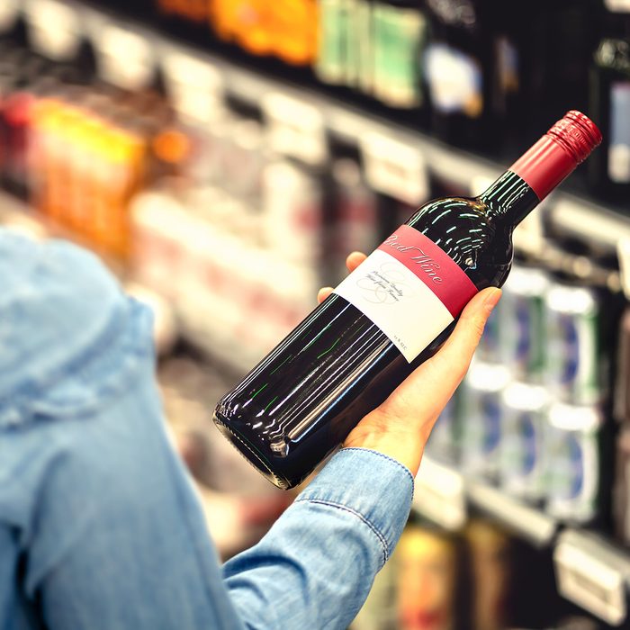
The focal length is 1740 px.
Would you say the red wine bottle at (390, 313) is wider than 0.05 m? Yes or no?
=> Yes.
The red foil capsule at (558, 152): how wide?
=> Approximately 0.03 m.
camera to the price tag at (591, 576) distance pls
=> Approximately 1.69 m.
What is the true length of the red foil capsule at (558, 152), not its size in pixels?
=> Approximately 0.06 m.
